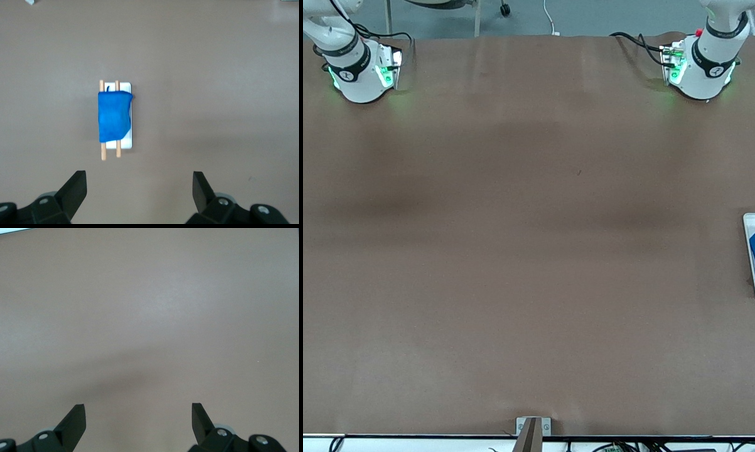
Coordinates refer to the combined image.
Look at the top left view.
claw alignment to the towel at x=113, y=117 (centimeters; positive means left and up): 10.3, 1.9
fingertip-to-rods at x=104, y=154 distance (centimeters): 41.5
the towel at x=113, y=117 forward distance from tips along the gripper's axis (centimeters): 38.3
